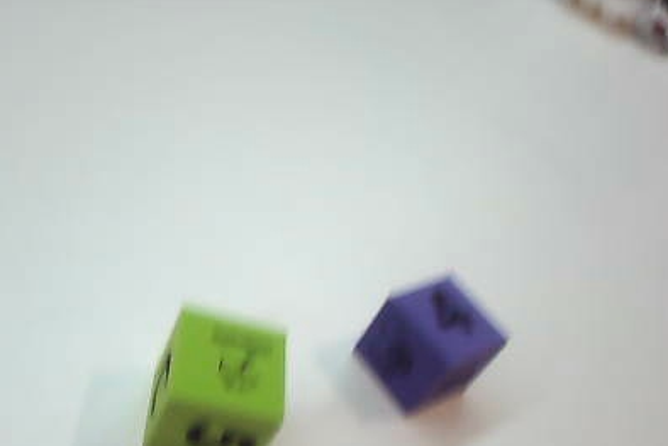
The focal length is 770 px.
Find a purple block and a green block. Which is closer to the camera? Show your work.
Purple block: at (428, 343), depth ~ 38.8 cm
Green block: at (221, 373), depth ~ 32.3 cm
Compare the depths: 32.3 < 38.8
Answer: green block
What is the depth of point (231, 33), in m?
0.64
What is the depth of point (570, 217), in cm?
63.8
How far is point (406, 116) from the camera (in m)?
0.65
